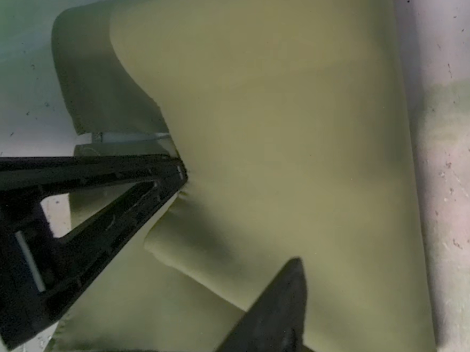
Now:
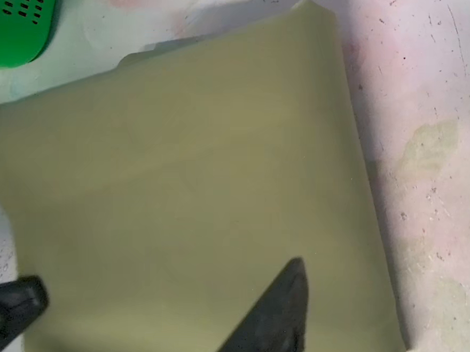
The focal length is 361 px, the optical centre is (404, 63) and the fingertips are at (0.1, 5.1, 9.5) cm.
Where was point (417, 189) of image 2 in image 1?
[427, 164]
